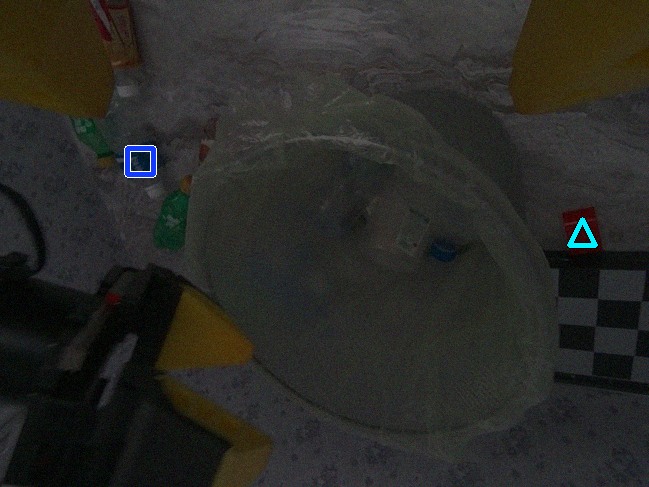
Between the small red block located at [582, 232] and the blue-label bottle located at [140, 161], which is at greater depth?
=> The blue-label bottle.
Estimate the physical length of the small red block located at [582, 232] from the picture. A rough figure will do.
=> 2 inches.
